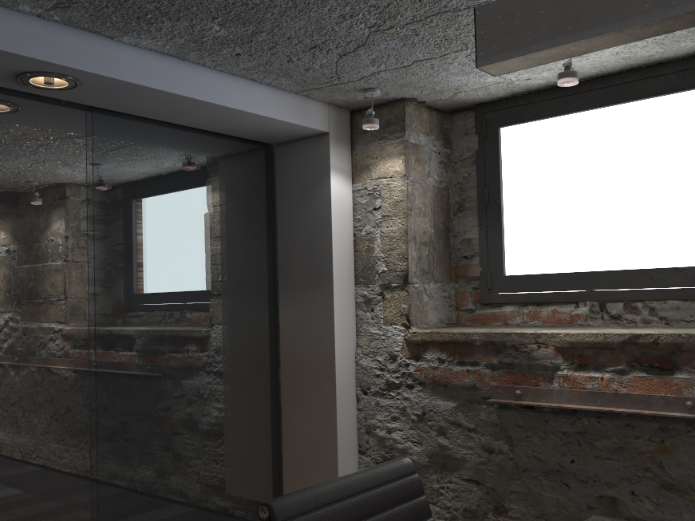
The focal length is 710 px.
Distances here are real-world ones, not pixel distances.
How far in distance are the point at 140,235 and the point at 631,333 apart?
6.52ft

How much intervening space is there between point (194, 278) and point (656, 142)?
206 cm

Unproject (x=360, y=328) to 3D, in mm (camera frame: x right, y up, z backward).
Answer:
(62, -328, -3416)

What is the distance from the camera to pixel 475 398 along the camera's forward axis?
298cm

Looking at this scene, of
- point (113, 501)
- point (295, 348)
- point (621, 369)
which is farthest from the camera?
point (295, 348)

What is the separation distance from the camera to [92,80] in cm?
252

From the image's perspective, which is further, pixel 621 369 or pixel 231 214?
pixel 231 214

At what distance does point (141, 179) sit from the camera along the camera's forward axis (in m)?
3.00

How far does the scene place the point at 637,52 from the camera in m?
2.77

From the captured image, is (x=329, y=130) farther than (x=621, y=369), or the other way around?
(x=329, y=130)

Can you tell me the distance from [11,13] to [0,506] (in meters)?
1.68

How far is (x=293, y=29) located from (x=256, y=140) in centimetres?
108

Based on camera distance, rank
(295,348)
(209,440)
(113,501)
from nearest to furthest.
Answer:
(113,501) < (209,440) < (295,348)

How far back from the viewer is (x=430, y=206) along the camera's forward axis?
133 inches

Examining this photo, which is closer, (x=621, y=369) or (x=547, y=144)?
(x=621, y=369)

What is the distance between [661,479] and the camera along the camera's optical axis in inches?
98.3

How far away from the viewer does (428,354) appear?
10.3 feet

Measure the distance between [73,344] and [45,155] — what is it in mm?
731

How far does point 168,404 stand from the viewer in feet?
9.96

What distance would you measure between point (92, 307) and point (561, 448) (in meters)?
1.93

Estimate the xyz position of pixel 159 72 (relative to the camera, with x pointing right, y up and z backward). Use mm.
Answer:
(-698, 698, -2644)

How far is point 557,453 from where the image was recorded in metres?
2.74

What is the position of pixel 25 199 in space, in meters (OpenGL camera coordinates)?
(-1.20, 0.23, -2.65)
